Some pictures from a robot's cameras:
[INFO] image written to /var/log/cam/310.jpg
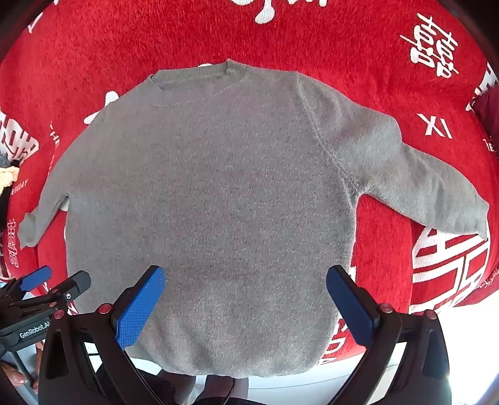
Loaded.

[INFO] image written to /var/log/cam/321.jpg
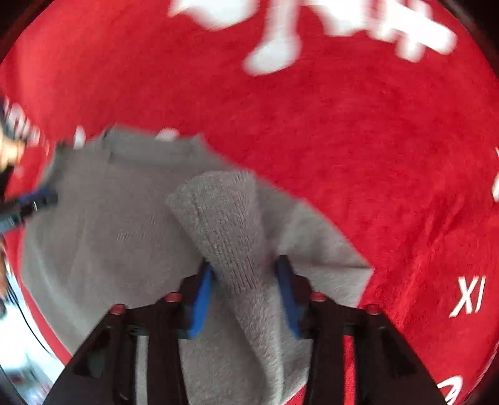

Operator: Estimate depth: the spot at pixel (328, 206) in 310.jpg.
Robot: 17.9cm
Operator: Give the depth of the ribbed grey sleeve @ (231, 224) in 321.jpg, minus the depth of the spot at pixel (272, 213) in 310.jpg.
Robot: -6.0cm
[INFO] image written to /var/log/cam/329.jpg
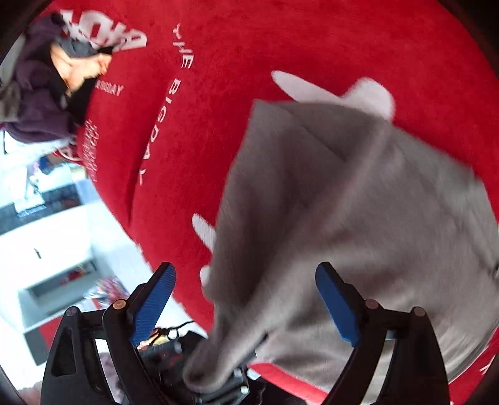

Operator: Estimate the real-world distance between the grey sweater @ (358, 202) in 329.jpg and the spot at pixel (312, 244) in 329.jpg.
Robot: 4.5cm
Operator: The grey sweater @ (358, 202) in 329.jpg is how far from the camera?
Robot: 12.1cm
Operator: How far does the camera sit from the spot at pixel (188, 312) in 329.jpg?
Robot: 29.5cm
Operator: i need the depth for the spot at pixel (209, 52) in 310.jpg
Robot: 21.7cm
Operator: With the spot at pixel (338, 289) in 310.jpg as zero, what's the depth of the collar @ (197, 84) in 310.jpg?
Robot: 13.7cm
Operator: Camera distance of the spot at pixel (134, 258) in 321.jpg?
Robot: 14.9cm
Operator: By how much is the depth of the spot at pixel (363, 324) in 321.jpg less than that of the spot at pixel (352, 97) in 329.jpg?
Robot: 4.6cm
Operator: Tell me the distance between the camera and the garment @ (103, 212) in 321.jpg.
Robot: 16.7cm
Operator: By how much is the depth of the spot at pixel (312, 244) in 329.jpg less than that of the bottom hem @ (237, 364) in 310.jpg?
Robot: 3.1cm
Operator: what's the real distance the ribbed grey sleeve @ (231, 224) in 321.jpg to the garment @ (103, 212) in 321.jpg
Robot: 15.1cm
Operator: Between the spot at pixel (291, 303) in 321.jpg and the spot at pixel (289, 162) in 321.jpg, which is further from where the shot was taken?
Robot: the spot at pixel (289, 162) in 321.jpg
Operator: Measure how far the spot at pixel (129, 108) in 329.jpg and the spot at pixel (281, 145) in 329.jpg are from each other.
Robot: 35.2cm
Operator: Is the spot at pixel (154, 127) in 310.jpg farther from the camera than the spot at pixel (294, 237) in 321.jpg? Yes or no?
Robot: yes
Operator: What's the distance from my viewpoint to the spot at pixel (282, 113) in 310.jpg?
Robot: 20.5cm
